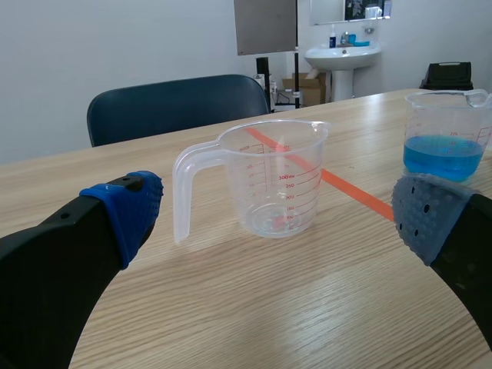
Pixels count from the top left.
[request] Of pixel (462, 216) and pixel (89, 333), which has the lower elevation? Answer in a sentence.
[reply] Pixel (89, 333) is lower.
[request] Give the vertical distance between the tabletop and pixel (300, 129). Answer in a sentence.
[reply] Its height is 8.3 centimeters.
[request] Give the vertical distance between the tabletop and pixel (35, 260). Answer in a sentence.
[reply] Its height is 13.0 centimeters.
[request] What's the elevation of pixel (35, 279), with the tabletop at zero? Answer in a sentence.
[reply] Its height is 12.6 centimeters.
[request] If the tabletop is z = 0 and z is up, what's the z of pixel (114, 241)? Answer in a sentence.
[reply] It's 11.5 centimeters up.
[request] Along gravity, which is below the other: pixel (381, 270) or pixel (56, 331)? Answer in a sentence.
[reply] Pixel (381, 270) is lower.
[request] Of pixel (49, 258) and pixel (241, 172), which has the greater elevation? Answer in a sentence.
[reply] Pixel (49, 258) is higher.
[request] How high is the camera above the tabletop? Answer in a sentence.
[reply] The camera is at 16.8 centimeters.
